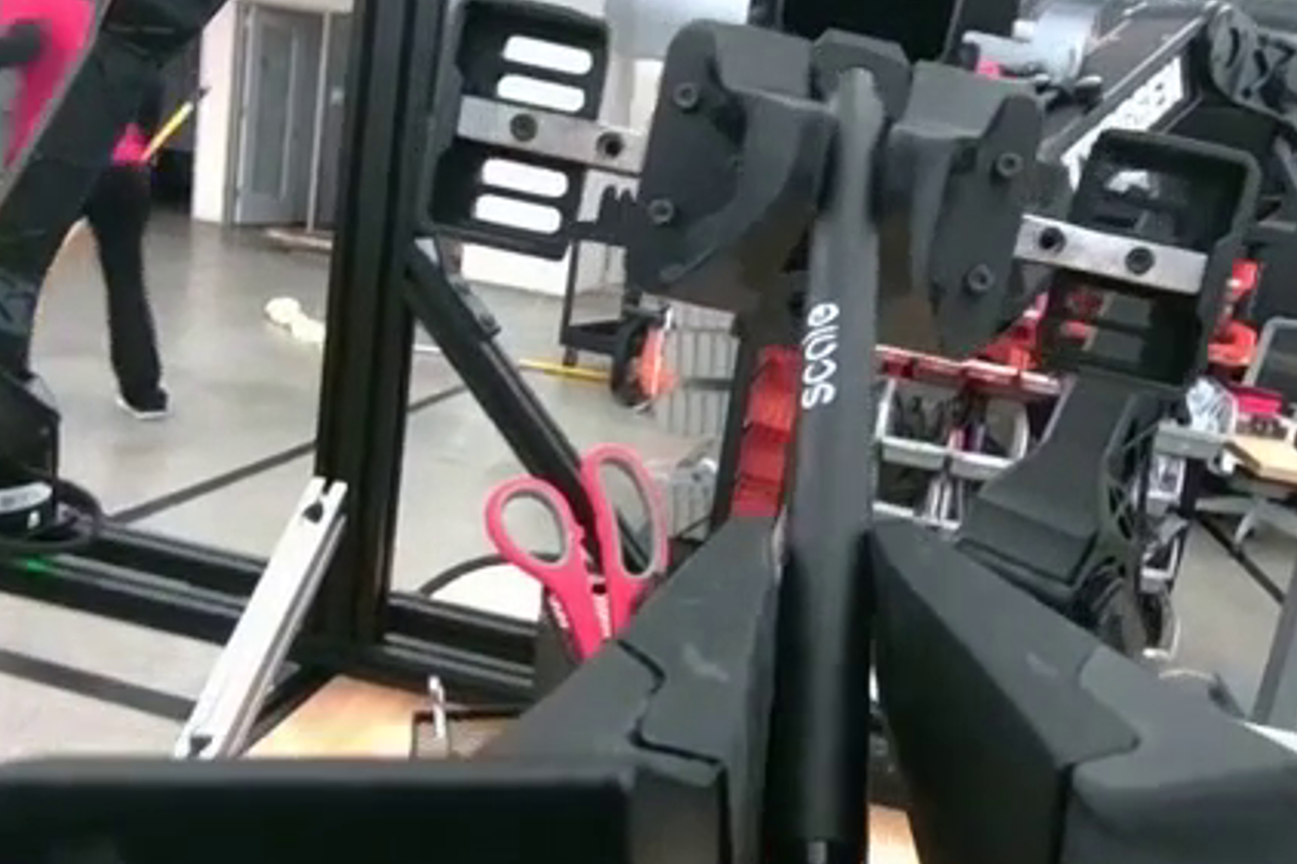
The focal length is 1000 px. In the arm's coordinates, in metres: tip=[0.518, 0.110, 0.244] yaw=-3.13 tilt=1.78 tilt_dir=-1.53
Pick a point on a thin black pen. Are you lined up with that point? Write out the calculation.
Thin black pen: at (816, 352)
Going straight down, the gripper lands at: (817, 555)
Gap right in the image: about -0.002 m
Gap up in the image: about 0.017 m
Image right, in the arm's axes = (cos(yaw), sin(yaw)) = (cos(-3.13), sin(-3.13)) = (-1.000, -0.012)
Image up, in the arm's axes = (-sin(yaw), cos(yaw)) = (0.012, -1.000)
Move = gap right * image right + gap up * image up = -0.002 * (-1.000, -0.012) + 0.017 * (0.012, -1.000) = (0.002, -0.017) m
New position = tip + move = (0.518, 0.110) + (0.002, -0.017) = (0.520, 0.093) m
Length of the move = sqrt(0.002^2 + (-0.017)^2) = 0.017 m
Lined up (within 0.02 m)? 0.017 < 0.02, so yes
